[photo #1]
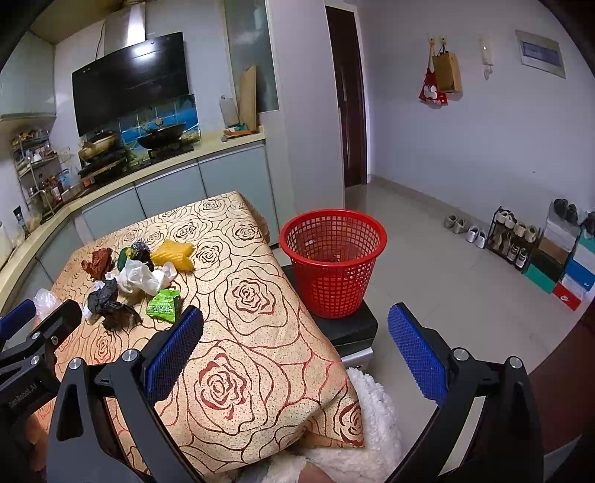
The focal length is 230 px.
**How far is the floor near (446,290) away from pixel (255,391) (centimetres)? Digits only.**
126.9

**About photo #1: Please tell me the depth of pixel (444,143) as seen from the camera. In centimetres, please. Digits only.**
148.6

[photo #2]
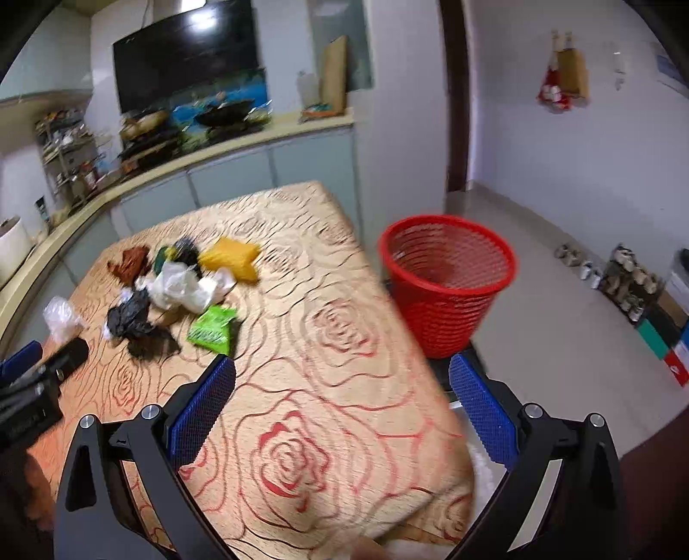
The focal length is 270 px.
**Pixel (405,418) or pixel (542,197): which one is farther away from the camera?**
pixel (542,197)

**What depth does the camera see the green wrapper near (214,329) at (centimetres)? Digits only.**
24.1

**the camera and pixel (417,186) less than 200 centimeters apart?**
yes

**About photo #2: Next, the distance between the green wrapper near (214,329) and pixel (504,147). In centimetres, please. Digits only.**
235.6

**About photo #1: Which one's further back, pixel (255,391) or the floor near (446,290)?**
floor near (446,290)

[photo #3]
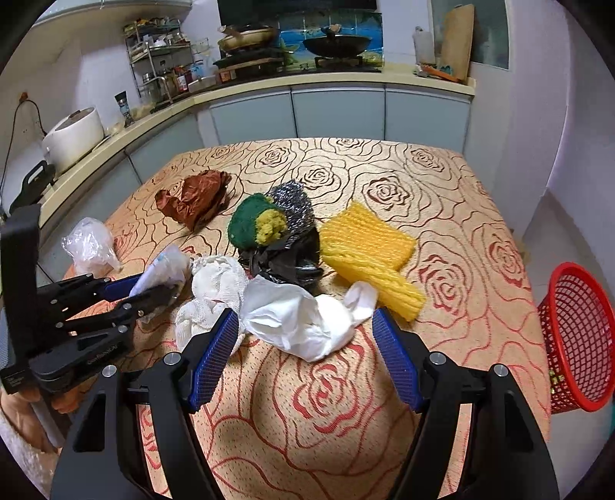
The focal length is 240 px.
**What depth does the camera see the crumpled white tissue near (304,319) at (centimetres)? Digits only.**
12.4

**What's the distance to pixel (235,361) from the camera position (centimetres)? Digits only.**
15.7

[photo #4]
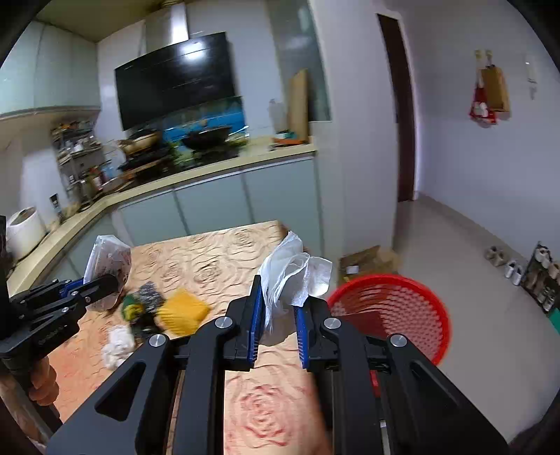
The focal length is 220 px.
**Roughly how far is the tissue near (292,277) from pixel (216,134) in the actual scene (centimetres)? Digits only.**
119.6

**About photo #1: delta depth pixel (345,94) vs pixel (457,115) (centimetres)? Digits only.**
63.6

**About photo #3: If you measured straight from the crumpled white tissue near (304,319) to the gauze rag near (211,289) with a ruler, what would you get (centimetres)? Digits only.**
9.1

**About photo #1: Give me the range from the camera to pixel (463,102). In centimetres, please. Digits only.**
113.6

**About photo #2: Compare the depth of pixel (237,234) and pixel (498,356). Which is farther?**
pixel (498,356)

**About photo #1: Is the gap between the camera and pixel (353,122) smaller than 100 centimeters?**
no

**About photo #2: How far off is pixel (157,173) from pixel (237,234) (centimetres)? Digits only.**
81.4

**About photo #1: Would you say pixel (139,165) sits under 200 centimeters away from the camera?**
yes

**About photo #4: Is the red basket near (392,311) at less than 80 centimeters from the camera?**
yes

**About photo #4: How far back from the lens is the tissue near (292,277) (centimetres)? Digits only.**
8.8

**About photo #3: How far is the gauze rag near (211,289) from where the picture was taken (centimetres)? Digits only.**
17.7

